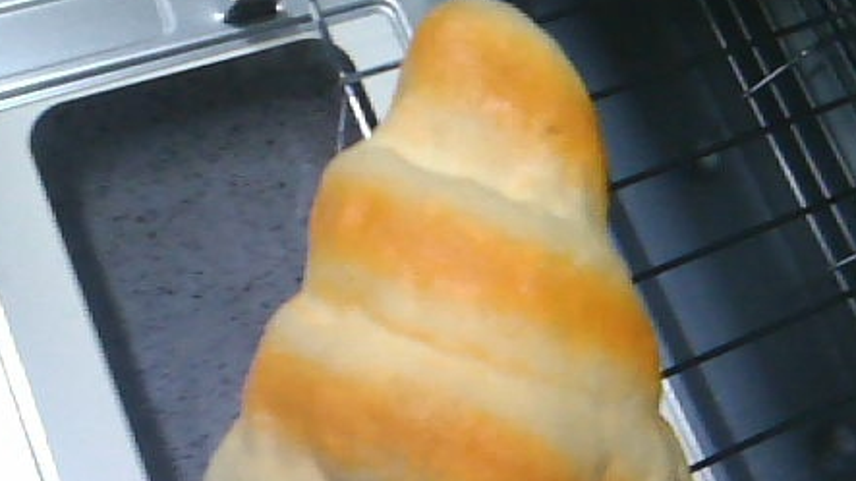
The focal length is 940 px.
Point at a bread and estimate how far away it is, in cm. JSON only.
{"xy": [451, 418], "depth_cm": 11.1}
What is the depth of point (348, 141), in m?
0.286
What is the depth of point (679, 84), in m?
0.302
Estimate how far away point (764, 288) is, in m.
0.293
